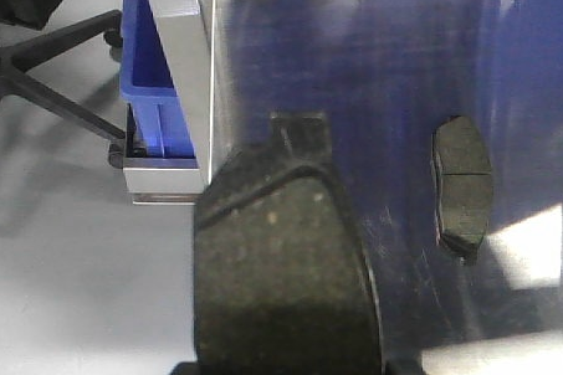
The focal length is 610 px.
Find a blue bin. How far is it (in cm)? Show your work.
Location: (147, 86)
Endpoints: (123, 9), (168, 156)
Span in pixels = √((168 - 123)² + (156 - 9)²) = 154 px
Physical span ≈ 21.4 cm
Distance from the camera = focal length · physical span / span in pixels = 610 · 21.4 / 154 = 84.8 cm
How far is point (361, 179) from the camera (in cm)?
42.4
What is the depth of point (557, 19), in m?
0.488
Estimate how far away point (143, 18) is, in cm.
87.4
